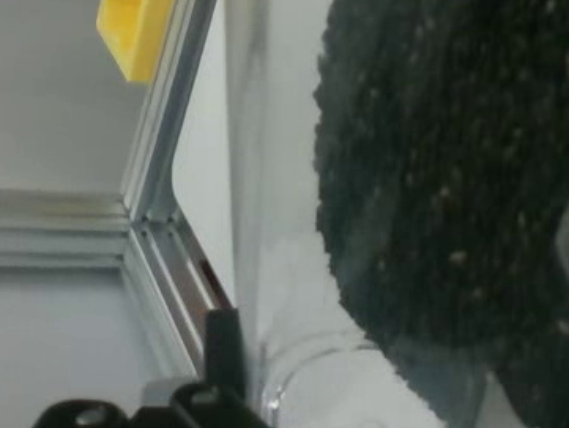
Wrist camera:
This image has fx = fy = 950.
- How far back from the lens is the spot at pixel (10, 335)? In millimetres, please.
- 873 millimetres
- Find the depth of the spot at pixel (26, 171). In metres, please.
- 1.120 metres
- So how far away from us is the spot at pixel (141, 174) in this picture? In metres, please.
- 0.976 metres
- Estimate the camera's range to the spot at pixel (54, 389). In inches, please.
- 32.9 inches
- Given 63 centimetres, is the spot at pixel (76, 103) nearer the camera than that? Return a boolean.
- false
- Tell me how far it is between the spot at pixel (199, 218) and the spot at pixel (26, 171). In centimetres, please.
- 44.2 centimetres
